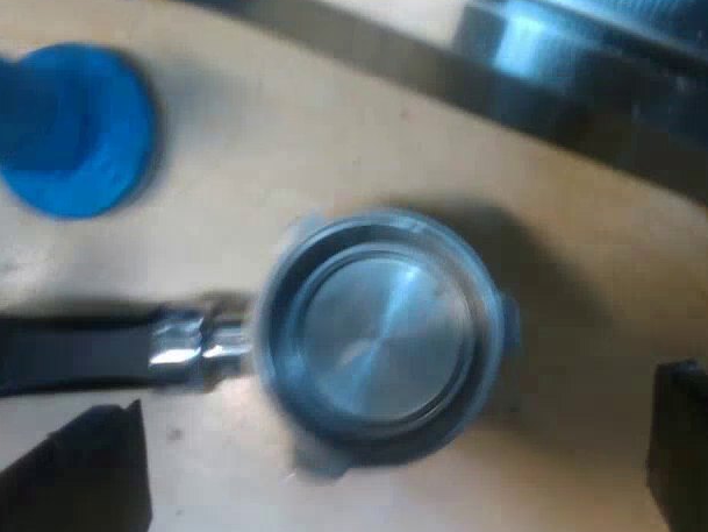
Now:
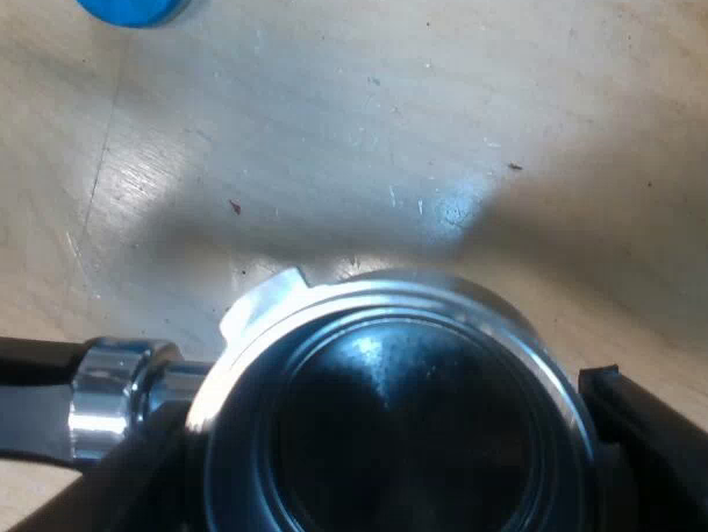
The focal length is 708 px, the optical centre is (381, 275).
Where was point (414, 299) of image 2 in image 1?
moved
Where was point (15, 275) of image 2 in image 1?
out of view
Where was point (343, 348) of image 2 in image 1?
moved
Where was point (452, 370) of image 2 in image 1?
moved
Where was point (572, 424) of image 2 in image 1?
moved
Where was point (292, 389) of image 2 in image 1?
moved
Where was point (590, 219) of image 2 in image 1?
[597, 472]
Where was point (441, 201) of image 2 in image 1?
hidden
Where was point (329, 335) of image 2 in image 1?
moved
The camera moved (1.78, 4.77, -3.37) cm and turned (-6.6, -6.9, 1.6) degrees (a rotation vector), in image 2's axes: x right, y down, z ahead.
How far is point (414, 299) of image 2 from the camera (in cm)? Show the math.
Match in image 1: it moved, so can't triangulate
Depth ≈ 10.0 cm
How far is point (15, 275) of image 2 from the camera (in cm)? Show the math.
Match in image 1: out of view, so can't triangulate
Depth ≈ 28.7 cm
